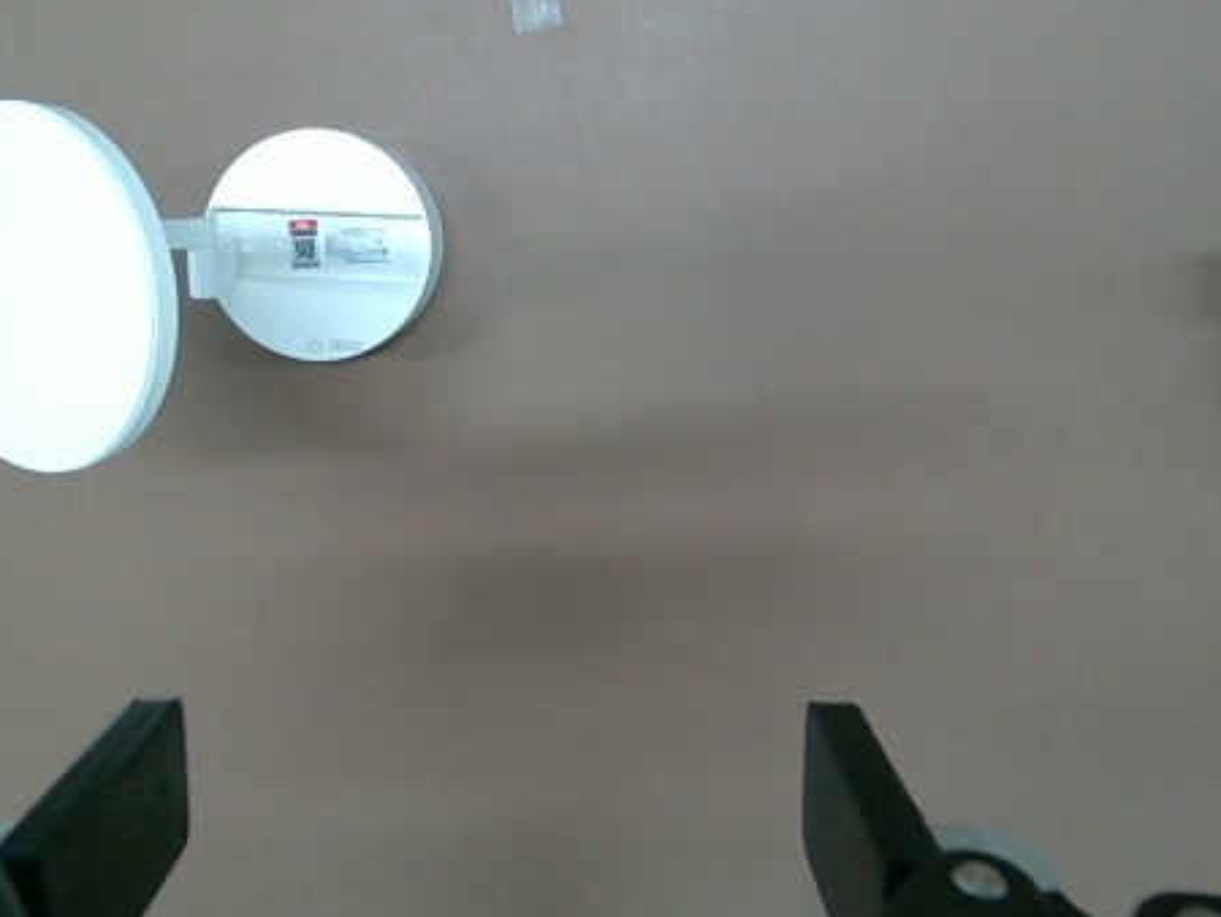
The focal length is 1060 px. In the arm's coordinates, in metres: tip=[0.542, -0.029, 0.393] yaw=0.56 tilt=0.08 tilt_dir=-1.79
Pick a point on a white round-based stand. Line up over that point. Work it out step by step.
White round-based stand: at (33, 242)
Going straight down, the gripper lands at: (588, 336)
Offset right in the picture: about -0.162 m
Offset up in the picture: about 0.069 m
Picture right, in the arm's axes = (cos(yaw), sin(yaw)) = (cos(0.56), sin(0.56)) = (0.847, 0.531)
Picture up, in the arm's axes = (-sin(yaw), cos(yaw)) = (-0.531, 0.847)
Move = offset right * picture right + offset up * picture up = -0.162 * (0.847, 0.531) + 0.069 * (-0.531, 0.847) = (-0.174, -0.028) m
Target = tip + move = (0.542, -0.029) + (-0.174, -0.028) = (0.368, -0.057) m
Distance to move = sqrt((-0.174)^2 + (-0.028)^2) = 0.176 m
Lined up already (within 0.02 m)? 0.176 >= 0.02, so no
